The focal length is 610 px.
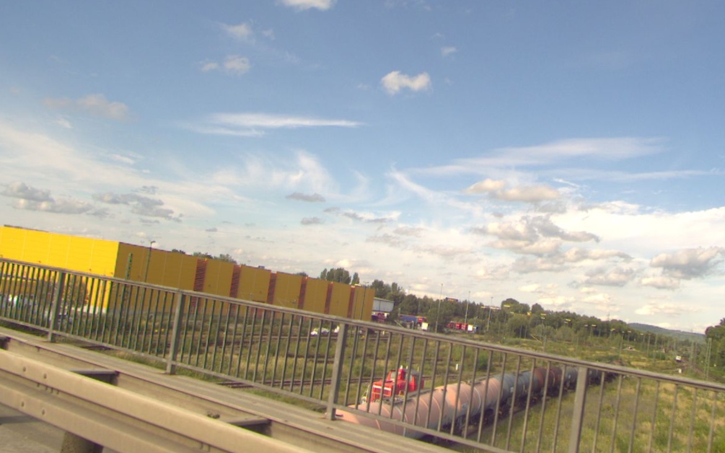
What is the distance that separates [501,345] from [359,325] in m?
1.55

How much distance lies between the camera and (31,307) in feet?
30.5

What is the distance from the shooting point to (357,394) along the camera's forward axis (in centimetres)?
6338

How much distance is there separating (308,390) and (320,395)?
4922mm

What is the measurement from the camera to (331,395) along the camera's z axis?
197 feet

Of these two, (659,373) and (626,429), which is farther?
(626,429)

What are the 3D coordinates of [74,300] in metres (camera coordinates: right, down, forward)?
(-3.97, 1.03, 8.96)

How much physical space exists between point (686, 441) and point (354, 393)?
33.6 metres

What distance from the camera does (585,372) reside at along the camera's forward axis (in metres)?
4.61

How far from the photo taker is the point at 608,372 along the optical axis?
180 inches

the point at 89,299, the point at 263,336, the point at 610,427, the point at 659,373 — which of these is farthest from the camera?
the point at 610,427

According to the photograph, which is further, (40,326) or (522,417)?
(522,417)

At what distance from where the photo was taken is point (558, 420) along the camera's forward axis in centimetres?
6102

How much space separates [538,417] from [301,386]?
25.8 m

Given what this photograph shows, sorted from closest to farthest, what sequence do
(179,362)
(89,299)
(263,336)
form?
(263,336) < (179,362) < (89,299)

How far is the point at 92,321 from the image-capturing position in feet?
27.9

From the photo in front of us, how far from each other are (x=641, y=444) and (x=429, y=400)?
72.6ft

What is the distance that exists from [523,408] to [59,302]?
6765 centimetres

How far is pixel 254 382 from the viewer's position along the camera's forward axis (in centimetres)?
6346

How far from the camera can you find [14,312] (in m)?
9.51

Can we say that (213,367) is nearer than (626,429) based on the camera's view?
Yes

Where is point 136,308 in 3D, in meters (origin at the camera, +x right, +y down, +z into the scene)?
(-2.84, 1.02, 8.06)

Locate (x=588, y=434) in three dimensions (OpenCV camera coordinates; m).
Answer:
(21.49, 18.90, 54.71)
